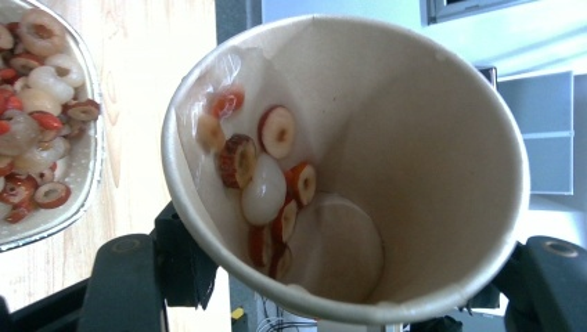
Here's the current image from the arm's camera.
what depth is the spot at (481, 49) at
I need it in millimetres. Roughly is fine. 1422
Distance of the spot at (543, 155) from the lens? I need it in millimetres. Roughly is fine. 1720
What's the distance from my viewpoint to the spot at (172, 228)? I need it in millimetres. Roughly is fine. 72
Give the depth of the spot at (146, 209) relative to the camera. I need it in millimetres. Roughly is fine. 376
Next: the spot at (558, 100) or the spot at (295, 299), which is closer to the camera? spot at (295, 299)
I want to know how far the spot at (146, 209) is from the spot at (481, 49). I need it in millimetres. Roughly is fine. 1628
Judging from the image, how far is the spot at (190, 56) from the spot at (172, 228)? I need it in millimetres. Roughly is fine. 442
